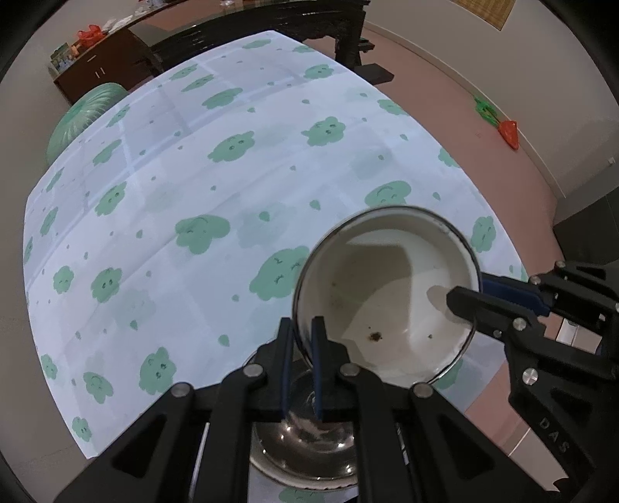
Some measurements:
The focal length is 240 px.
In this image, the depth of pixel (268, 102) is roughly 299 millimetres.
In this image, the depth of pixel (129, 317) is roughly 225 millimetres.
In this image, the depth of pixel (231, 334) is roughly 229 millimetres.
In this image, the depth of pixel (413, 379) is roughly 122 millimetres.
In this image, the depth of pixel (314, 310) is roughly 139 millimetres.
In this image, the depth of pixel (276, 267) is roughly 246 millimetres.
